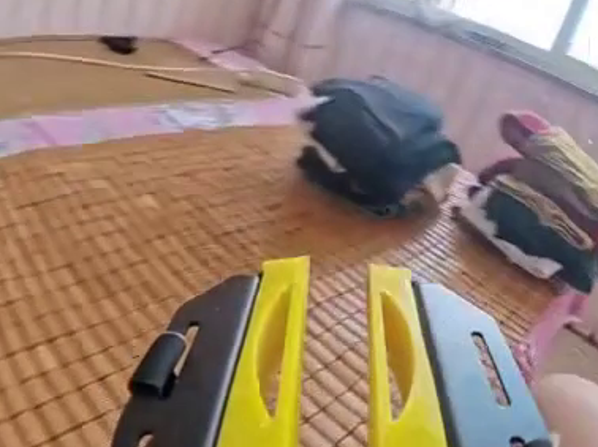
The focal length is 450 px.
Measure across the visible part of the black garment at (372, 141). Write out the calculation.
True size ≈ 27.1 cm
Endpoints: (309, 110), (434, 172)
Apparent size = √((434 − 309)² + (172 − 110)²) = 140 px
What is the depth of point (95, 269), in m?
0.543
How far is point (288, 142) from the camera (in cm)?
110.5
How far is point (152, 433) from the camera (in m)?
0.073
